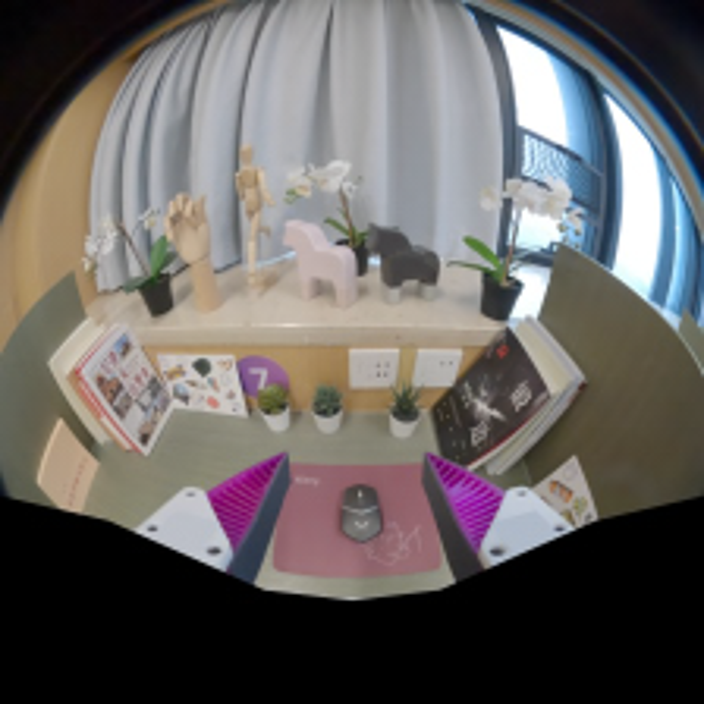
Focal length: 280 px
Please compare pixel <526, 303> and pixel <457, 463> and say which is nearer to the camera. -> Should be pixel <457, 463>.
Guess how far pixel <331, 347> is from the lens. Report lengths in inches. -> Close to 19.1in.
Which of the two, pixel <391, 460> or pixel <495, 410>, is further from the camera? -> Pixel <391, 460> sits farther back.
Which one is farther, camera-wise: pixel <400, 535> or pixel <149, 400>? -> pixel <149, 400>
Distance, pixel <149, 400> to pixel <495, 410> in inches? -> Approximately 27.6in.
